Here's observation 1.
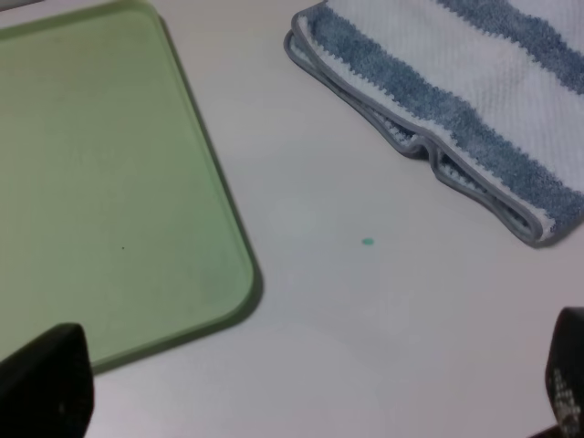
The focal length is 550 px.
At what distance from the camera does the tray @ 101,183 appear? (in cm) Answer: 45.0cm
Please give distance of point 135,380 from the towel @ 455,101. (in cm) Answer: 31.9cm
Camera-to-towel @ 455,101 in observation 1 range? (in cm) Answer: 44.9cm
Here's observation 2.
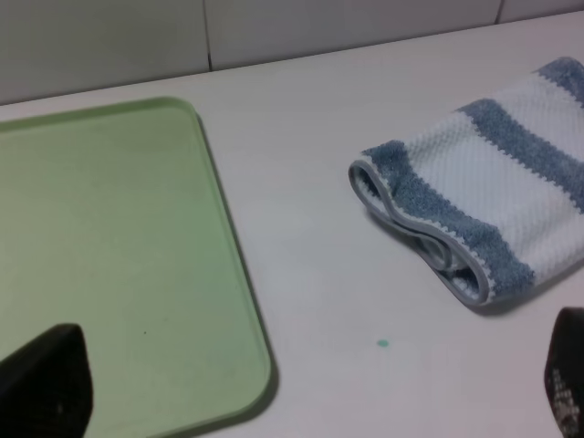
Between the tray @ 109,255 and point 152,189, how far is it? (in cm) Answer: 8.5cm
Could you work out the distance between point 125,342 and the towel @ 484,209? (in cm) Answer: 42.1cm
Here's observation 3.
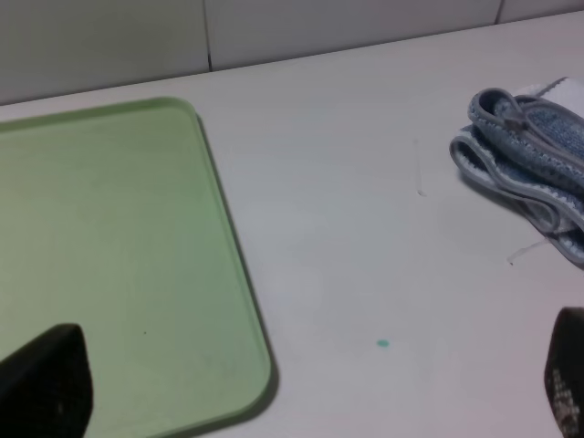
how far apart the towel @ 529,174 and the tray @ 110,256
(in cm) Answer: 37.8cm
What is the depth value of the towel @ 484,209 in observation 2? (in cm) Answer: 48.2cm
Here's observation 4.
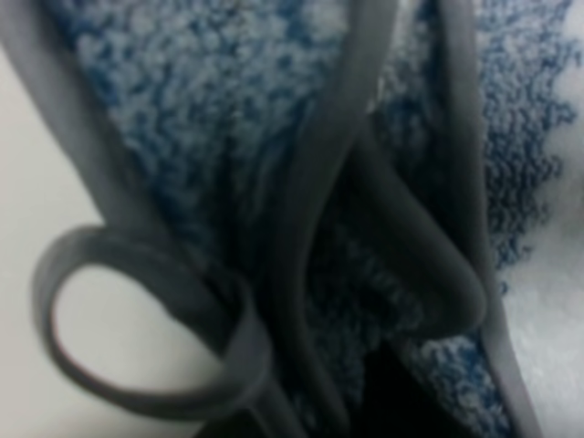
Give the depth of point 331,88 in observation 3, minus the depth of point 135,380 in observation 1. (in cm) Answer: 29.9cm
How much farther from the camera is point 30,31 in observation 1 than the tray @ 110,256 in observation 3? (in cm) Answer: 7.5cm
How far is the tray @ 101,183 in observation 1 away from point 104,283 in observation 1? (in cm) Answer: 9.2cm
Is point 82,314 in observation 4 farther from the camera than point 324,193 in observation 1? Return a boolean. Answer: false
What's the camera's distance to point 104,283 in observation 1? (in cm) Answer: 40.1cm
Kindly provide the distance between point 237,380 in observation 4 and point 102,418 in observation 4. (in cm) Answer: 3.2cm
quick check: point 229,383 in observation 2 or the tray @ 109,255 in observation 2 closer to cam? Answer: point 229,383 in observation 2
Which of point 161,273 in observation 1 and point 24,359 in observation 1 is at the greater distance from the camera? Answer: point 161,273 in observation 1
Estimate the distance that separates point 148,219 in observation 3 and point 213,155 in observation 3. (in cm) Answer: 10.4cm
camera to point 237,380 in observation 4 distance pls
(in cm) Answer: 9.4cm
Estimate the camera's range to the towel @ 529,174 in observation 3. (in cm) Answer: 50.3cm
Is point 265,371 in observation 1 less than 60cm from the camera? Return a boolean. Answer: true
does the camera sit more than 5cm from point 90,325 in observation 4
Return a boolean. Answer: true
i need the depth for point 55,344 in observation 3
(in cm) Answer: 9.7cm
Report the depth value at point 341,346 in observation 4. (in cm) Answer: 10.4cm
